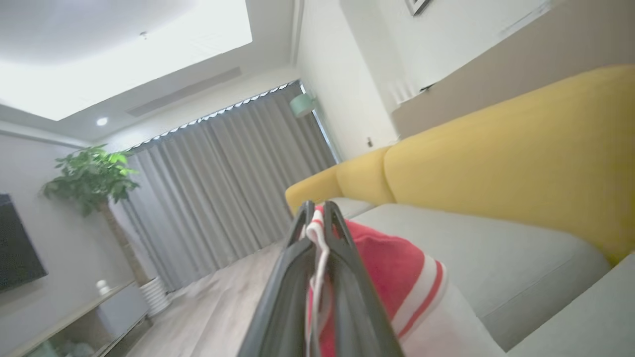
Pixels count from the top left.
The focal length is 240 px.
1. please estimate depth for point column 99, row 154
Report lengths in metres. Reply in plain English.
In camera coordinates, point column 99, row 154 has a depth of 2.52 meters.
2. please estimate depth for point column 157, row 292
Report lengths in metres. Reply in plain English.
In camera coordinates, point column 157, row 292 has a depth of 2.59 meters.
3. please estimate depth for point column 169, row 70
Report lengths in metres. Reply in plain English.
In camera coordinates, point column 169, row 70 has a depth of 2.57 meters.
